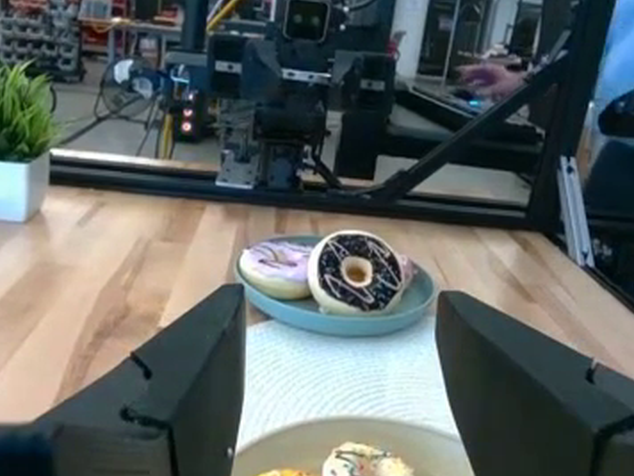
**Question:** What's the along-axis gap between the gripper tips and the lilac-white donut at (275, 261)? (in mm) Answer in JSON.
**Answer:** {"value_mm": 339}

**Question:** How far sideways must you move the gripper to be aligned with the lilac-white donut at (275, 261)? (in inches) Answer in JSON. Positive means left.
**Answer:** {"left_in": 1}

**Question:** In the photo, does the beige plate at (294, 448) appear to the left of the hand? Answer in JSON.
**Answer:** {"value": true}

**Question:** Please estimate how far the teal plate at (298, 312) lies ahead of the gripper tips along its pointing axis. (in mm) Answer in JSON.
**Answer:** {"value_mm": 295}

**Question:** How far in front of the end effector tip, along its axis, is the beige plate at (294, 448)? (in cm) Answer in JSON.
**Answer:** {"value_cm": 13}

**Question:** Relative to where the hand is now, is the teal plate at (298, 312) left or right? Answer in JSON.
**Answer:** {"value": "left"}

